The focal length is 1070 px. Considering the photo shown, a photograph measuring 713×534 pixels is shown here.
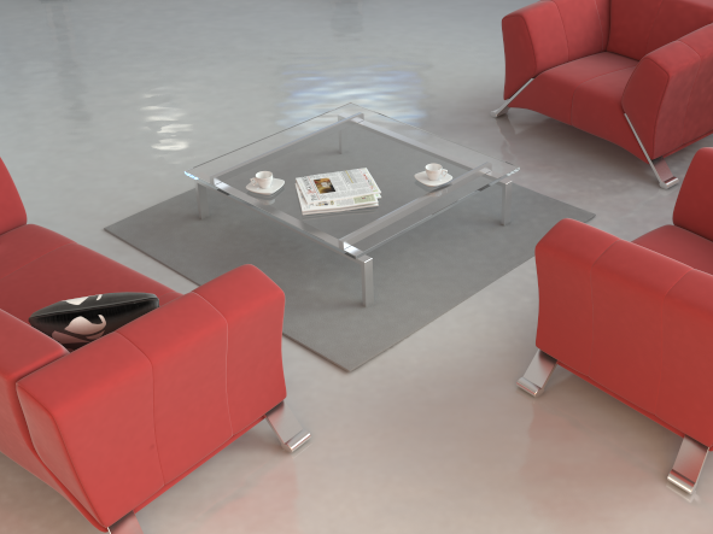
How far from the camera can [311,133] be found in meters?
5.46

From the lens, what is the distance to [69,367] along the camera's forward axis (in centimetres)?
316

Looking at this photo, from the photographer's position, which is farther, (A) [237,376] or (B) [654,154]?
(B) [654,154]

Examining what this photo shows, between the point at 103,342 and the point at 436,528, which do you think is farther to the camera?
the point at 436,528

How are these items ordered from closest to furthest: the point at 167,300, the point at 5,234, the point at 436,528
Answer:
the point at 436,528, the point at 167,300, the point at 5,234

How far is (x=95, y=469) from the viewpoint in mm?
3287

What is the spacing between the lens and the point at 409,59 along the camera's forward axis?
23.2ft

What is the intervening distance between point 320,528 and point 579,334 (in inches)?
45.9

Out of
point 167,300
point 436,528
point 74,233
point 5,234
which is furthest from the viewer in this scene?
point 74,233

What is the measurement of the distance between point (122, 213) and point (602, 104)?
2.52 m

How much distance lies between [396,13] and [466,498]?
197 inches

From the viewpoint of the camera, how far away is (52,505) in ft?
12.2

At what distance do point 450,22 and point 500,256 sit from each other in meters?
3.25

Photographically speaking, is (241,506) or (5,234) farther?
(5,234)

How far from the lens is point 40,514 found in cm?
368

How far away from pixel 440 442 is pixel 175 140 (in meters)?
2.94

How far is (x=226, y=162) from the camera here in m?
5.21

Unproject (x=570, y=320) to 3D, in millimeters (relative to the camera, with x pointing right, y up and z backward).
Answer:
(786, -196, -3896)

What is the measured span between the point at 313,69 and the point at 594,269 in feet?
12.3

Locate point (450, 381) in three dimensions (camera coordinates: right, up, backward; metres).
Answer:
(0.37, -0.45, -4.17)

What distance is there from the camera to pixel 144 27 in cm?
776

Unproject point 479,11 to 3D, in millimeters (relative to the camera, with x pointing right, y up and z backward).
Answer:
(915, 1905, -7877)

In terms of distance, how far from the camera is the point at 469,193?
4856 millimetres
